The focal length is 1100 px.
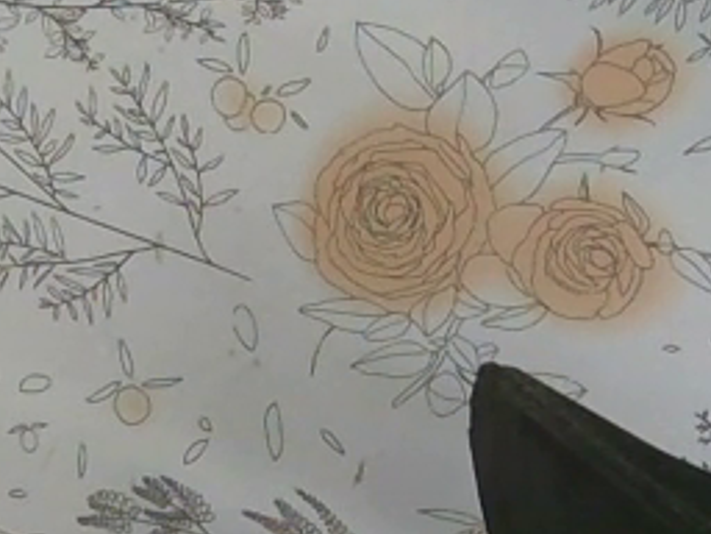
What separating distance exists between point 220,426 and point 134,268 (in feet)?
0.141

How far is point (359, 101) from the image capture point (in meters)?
0.253

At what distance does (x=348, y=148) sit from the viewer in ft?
0.830

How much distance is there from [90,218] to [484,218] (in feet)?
0.305

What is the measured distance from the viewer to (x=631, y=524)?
10.1cm

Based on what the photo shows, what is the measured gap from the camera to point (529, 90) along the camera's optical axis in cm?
24.9

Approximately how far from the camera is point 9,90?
0.864 ft

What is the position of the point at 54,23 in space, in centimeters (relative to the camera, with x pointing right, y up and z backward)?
(-7.5, 6.0, -26.3)

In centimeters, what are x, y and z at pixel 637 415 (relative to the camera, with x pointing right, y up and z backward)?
(5.9, -3.1, -24.4)

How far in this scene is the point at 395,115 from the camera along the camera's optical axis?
25.2cm

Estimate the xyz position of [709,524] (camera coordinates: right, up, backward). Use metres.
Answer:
(0.028, -0.021, -0.095)

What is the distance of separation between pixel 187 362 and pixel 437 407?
0.058 m

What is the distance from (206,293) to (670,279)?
0.333ft

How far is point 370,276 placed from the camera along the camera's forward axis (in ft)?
0.825

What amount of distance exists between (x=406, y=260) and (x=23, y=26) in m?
0.111

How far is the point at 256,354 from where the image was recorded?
0.254m

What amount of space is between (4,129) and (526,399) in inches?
6.95

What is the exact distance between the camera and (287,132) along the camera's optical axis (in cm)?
25.5
